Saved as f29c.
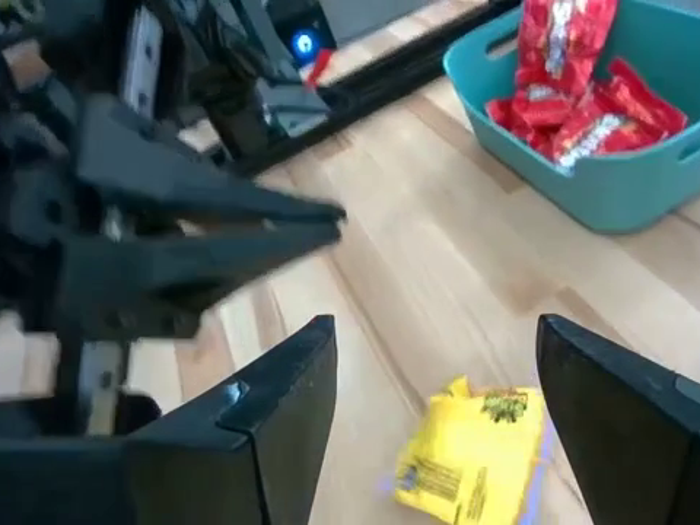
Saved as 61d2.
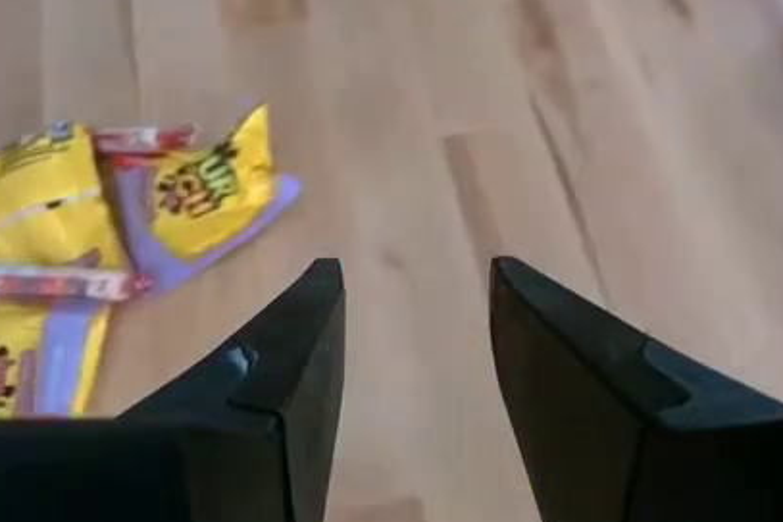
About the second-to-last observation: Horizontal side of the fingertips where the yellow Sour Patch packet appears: right
